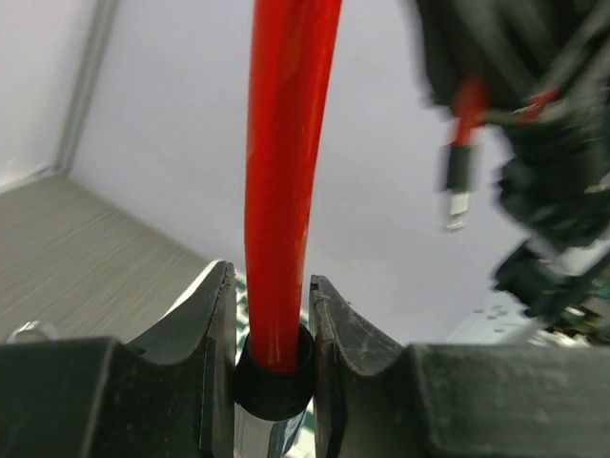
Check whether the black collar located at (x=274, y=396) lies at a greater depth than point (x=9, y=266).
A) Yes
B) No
B) No
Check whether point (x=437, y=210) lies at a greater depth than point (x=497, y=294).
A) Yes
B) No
A) Yes
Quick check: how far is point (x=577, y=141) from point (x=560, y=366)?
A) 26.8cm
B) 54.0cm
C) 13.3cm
A) 26.8cm
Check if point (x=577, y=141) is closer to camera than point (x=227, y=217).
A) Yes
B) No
A) Yes
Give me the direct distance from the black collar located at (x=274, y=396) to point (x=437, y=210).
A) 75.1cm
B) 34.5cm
A) 75.1cm
